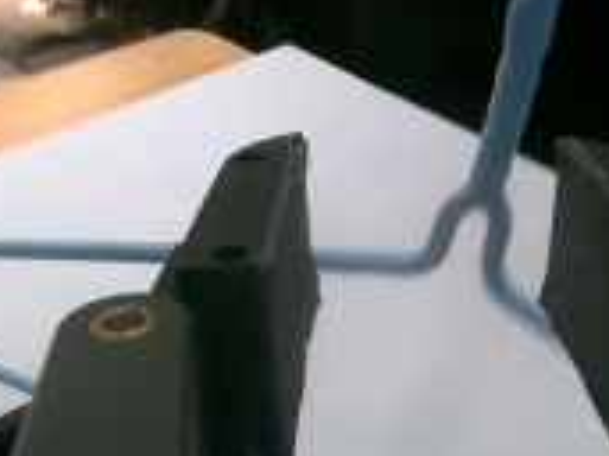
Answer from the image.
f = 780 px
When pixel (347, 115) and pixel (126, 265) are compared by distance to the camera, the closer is pixel (126, 265).
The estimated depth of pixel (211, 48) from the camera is 0.638 m.
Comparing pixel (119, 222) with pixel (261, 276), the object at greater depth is pixel (119, 222).
